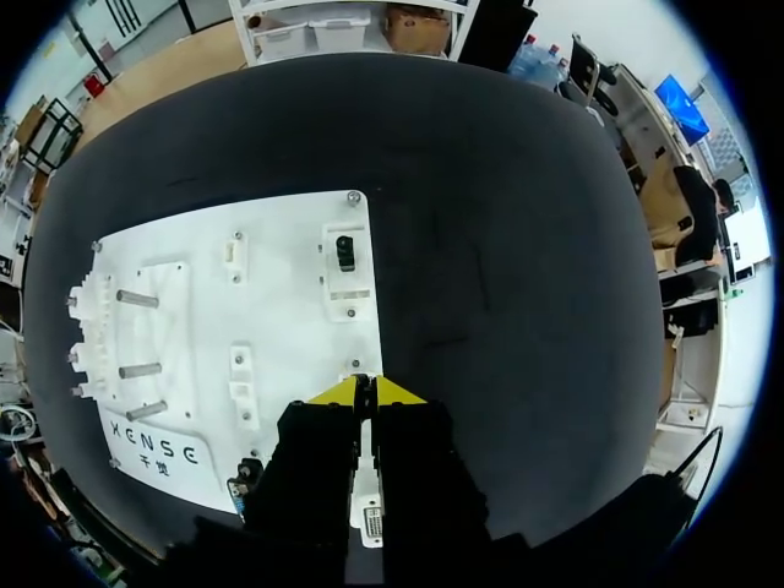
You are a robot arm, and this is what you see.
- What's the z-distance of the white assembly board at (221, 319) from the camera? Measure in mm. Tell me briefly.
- Approximately 153 mm.
